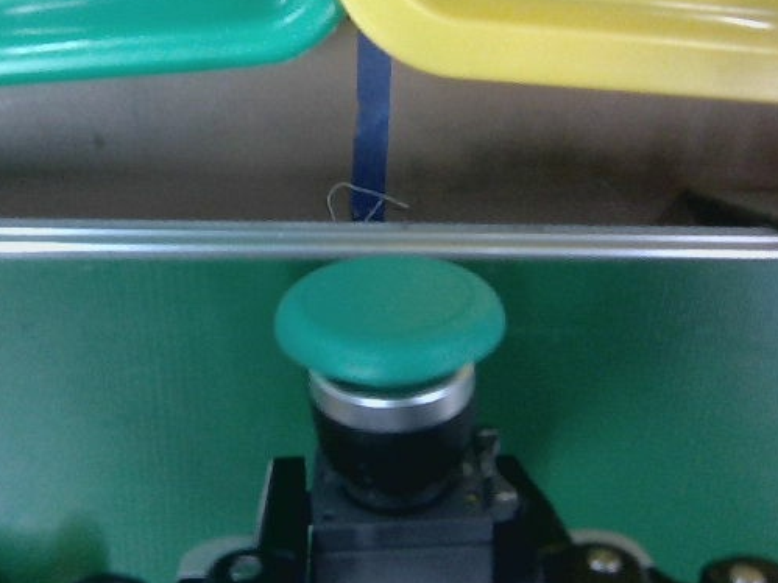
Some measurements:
[request] Please work out how wide the green button at column 381, row 323 is. (in mm)
[reply] 43 mm
[request] i need the depth for the green button at column 381, row 323
(in mm)
[reply] 132 mm
